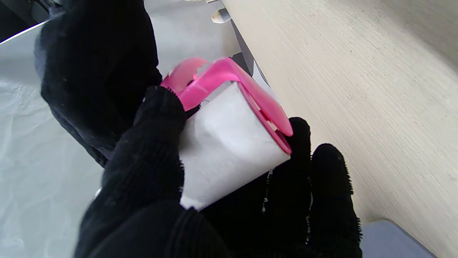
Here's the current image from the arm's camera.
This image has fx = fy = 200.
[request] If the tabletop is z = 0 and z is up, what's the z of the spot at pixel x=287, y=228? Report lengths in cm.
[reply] 14.7 cm
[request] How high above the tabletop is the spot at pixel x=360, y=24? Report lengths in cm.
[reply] 0.0 cm
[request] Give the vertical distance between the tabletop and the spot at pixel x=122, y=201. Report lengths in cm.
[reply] 19.5 cm
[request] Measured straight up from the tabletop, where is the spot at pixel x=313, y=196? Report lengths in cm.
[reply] 12.6 cm
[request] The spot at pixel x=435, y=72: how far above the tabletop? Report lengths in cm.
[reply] 0.0 cm
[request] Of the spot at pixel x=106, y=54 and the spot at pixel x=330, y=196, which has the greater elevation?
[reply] the spot at pixel x=106, y=54
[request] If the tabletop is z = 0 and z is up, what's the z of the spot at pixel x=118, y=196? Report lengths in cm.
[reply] 19.6 cm
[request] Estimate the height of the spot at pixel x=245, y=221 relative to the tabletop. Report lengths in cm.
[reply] 16.7 cm
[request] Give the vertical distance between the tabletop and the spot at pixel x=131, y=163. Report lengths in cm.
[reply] 19.3 cm
